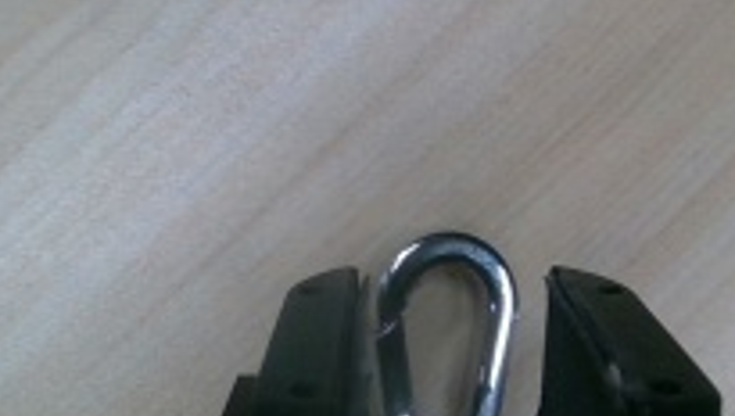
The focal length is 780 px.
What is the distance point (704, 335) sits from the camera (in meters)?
0.128

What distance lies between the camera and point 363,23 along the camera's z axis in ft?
0.405

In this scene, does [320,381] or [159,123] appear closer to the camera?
[320,381]

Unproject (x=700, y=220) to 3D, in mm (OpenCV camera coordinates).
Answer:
(56, 2, 129)

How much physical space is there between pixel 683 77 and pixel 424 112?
44mm

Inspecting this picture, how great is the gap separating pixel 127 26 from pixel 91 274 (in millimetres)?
37

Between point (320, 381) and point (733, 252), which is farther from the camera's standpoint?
point (733, 252)

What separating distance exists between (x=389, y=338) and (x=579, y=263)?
41 mm

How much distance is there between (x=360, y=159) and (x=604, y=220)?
41 millimetres

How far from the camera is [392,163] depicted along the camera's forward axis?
0.123 m

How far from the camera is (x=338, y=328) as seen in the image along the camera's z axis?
83 millimetres

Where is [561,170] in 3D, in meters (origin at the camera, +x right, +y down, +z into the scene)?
(0.031, -0.006, 0.126)

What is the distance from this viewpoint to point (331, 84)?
123 millimetres

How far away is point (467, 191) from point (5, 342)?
0.075 metres

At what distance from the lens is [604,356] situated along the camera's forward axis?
0.079 m

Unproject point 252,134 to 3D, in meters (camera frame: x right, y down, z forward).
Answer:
(-0.018, -0.011, 0.121)

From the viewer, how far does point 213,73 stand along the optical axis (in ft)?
0.396

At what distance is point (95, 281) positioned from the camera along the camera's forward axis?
0.118 m

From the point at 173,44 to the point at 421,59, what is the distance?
0.038 metres

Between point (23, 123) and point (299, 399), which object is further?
point (23, 123)

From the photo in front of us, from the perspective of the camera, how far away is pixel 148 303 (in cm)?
11.9
